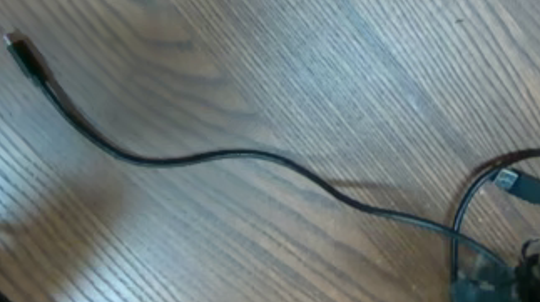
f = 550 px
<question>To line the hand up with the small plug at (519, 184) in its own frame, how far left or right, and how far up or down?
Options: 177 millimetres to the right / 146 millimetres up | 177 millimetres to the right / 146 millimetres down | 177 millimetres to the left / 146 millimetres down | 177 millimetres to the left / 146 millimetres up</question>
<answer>177 millimetres to the right / 146 millimetres down</answer>
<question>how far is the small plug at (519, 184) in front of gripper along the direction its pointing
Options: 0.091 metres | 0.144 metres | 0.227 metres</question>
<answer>0.227 metres</answer>
